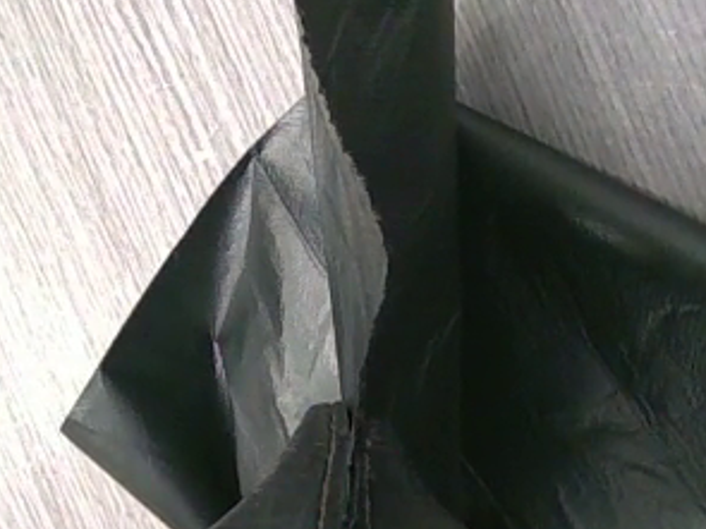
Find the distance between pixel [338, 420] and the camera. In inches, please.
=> 5.4
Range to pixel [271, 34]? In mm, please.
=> 233
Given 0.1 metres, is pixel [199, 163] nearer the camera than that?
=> no
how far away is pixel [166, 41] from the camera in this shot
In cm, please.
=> 24.5
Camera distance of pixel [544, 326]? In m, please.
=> 0.217
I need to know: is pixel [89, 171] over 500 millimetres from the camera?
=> no
